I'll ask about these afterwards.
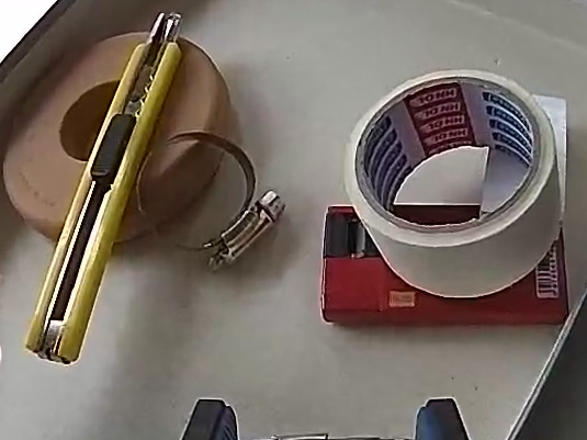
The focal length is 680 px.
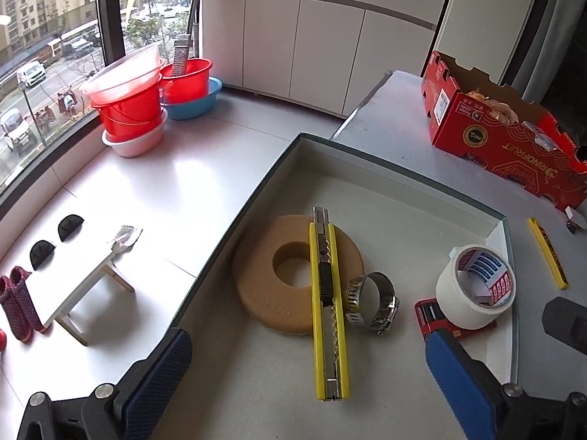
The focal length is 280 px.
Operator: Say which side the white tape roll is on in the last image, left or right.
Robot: right
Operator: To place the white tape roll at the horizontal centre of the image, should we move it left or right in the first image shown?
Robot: left
